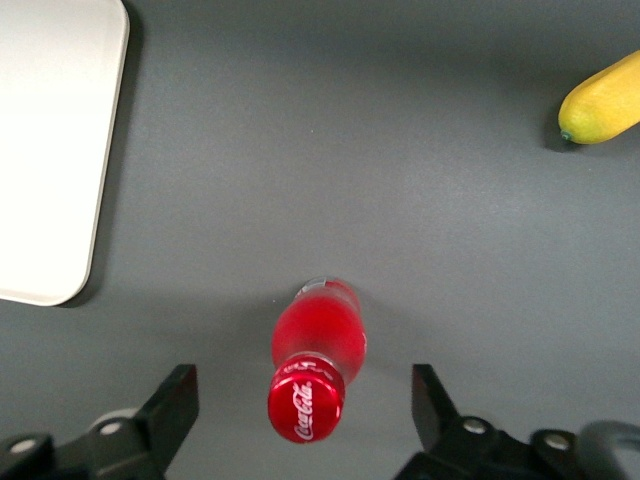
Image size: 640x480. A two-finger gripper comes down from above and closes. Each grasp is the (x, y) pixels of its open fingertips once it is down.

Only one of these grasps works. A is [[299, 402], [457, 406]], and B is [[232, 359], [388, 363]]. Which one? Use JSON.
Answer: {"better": "B", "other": "finger_hits_object"}

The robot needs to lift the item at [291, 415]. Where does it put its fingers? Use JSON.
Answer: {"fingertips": [[252, 365], [366, 382]]}

